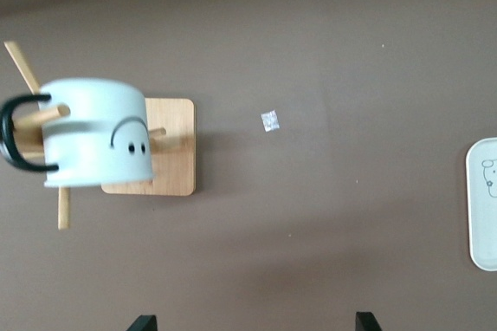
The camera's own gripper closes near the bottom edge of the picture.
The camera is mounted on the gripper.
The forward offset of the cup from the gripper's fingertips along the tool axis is 122 millimetres.
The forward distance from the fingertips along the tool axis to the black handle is 94 millimetres.
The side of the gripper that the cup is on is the left.
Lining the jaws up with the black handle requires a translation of 194 millimetres to the left and 88 millimetres up.
